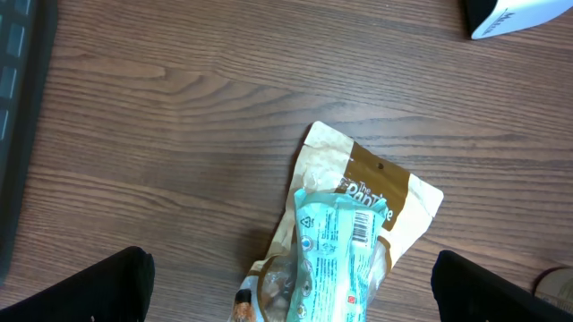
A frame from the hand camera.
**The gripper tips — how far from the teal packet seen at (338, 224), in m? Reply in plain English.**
Approximately 0.155m.

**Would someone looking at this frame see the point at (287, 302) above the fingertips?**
No.

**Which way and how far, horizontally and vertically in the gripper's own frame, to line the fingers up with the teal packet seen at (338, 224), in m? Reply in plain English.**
It's 0.043m to the right and 0.082m down in the gripper's frame.

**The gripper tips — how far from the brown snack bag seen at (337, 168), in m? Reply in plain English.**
Approximately 0.175m.

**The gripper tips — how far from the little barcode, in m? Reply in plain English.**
Approximately 0.163m.

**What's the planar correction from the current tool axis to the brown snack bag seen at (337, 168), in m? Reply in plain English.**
It's 0.044m to the right and 0.049m down.

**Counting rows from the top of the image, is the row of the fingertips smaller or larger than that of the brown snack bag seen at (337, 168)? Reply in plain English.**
The row number is larger for the fingertips.

